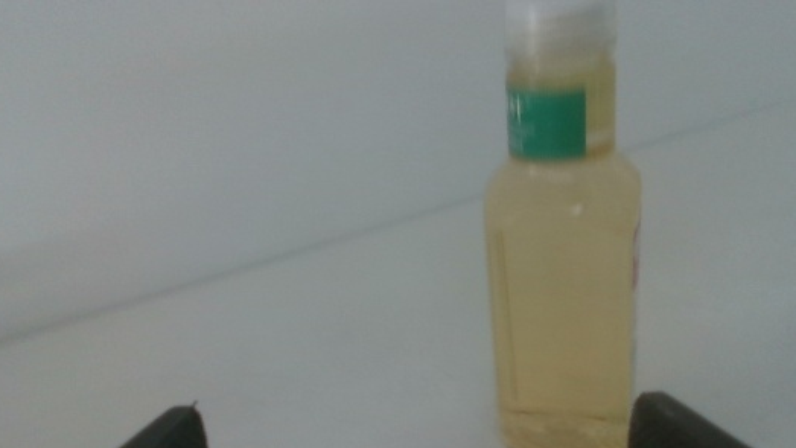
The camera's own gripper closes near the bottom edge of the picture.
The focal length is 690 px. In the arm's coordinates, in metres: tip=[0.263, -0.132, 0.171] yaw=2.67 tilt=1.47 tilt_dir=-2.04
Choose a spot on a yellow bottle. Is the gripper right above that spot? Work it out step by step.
Yellow bottle: pixel (565, 188)
Going straight down, the gripper lands: below the image
Gap right in the image ~ 0.060 m
Gap up in the image ~ 0.155 m
Image right, in the arm's axes = (cos(yaw), sin(yaw)) = (cos(2.67), sin(2.67)) = (-0.891, 0.454)
Image up, in the arm's axes = (-sin(yaw), cos(yaw)) = (-0.454, -0.891)
Move = gap right * image right + gap up * image up = 0.060 * (-0.891, 0.454) + 0.155 * (-0.454, -0.891) = (-0.124, -0.111) m
New position = tip + move = (0.263, -0.132) + (-0.124, -0.111) = (0.139, -0.243) m
Distance to move = sqrt((-0.124)**2 + (-0.111)**2) = 0.166 m
Lined up (within 0.02 m)? 0.166 >= 0.02, so no
